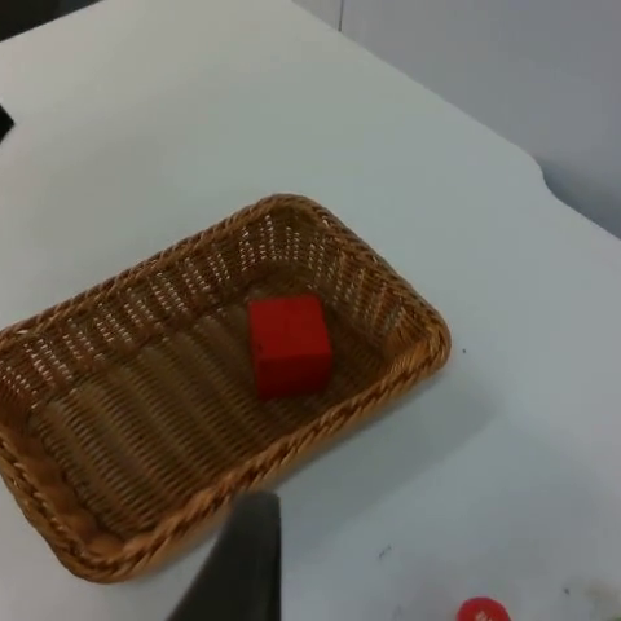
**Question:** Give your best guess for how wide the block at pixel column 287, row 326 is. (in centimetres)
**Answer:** 5.3 centimetres

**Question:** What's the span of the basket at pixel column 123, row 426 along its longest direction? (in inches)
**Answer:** 11.7 inches

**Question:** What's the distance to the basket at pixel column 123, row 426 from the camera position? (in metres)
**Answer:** 0.548 metres

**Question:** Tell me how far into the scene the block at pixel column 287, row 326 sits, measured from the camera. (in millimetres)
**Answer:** 531 millimetres

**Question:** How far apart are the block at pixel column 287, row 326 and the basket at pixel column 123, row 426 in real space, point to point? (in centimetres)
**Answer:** 13.4 centimetres

